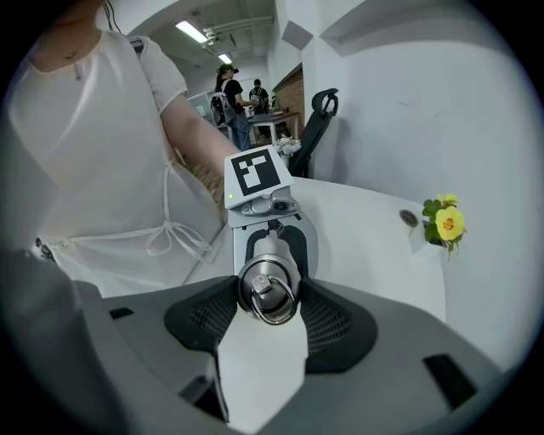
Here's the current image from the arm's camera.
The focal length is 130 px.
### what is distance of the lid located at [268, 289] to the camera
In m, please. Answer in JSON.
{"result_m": 0.083}

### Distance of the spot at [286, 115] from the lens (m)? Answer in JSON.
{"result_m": 1.666}

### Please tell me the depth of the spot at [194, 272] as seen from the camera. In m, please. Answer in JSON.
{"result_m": 0.274}

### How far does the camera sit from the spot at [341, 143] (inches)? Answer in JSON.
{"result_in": 34.6}

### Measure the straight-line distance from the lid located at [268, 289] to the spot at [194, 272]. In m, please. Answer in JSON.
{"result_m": 0.285}

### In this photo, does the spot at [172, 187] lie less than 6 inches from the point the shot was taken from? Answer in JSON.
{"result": false}

